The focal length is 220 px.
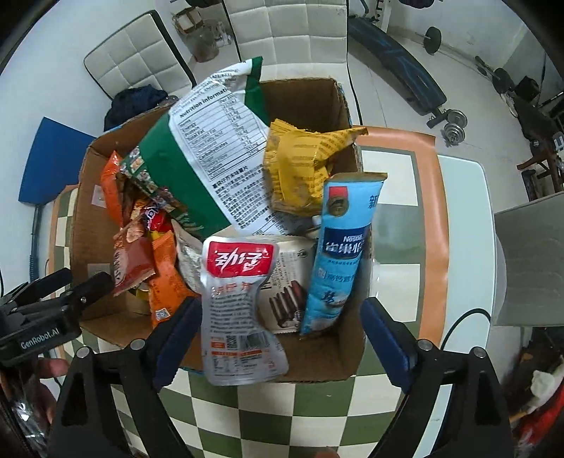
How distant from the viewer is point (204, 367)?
0.414 feet

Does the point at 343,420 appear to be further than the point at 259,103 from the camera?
Yes

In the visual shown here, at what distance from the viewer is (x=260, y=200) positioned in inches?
7.36

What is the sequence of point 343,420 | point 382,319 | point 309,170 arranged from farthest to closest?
point 343,420, point 309,170, point 382,319

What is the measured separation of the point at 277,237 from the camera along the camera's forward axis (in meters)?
0.18

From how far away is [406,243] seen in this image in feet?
0.78

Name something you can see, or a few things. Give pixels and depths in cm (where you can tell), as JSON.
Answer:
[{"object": "yellow packet", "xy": [302, 169], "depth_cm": 13.2}, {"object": "big green chips bag", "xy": [211, 148], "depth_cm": 15.0}, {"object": "red-and-silver pouch", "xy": [239, 310], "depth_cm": 14.7}, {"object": "blue Nestle sachet", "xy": [342, 246], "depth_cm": 12.8}, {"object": "open cardboard box", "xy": [81, 229]}]

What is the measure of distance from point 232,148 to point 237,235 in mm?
73

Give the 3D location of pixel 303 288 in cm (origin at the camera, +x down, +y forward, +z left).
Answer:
(4.4, 18.8, -2.0)

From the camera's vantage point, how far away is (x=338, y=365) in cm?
14.5

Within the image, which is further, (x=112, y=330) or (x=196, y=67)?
(x=196, y=67)

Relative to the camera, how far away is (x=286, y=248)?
17.8 cm

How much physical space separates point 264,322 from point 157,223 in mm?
169

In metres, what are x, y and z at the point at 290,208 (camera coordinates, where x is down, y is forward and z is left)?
(-0.023, 0.166, -0.007)

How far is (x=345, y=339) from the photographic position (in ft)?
0.55

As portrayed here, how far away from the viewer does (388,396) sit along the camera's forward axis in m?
0.22

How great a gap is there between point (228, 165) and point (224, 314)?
0.11m

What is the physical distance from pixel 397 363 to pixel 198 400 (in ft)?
1.05
